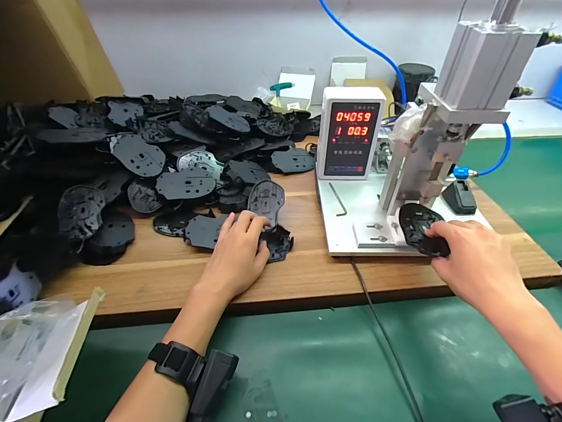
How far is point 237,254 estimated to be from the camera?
44.0 centimetres

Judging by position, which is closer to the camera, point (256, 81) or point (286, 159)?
point (286, 159)

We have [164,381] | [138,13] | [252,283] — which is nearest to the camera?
[164,381]

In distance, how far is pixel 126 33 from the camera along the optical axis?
2.896 ft

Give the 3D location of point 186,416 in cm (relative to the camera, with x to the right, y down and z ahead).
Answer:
(-10.9, 23.7, 33.5)

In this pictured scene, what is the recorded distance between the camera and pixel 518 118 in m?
1.027

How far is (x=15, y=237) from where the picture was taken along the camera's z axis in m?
0.490

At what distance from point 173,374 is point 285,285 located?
0.645ft

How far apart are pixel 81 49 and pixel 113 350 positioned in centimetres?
81.5

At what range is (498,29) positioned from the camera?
305 mm

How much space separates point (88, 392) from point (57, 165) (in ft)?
1.840

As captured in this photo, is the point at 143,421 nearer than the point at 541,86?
Yes

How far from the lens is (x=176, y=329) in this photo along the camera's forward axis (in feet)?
1.231

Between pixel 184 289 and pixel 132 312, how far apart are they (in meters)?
0.079

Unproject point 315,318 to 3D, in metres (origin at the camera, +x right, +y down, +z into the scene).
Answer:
(0.054, 0.167, 0.451)

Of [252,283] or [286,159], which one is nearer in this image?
[252,283]

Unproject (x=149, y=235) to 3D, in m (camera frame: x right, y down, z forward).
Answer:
(-0.247, 0.047, 0.545)

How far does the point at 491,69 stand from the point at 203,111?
1.992 ft

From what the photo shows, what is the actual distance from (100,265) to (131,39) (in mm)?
760

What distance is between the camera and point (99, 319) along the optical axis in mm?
404

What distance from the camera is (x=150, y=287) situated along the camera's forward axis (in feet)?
1.533

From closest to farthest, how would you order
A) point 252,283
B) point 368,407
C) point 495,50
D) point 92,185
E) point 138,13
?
1. point 495,50
2. point 368,407
3. point 252,283
4. point 92,185
5. point 138,13

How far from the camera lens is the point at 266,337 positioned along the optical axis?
42.0cm
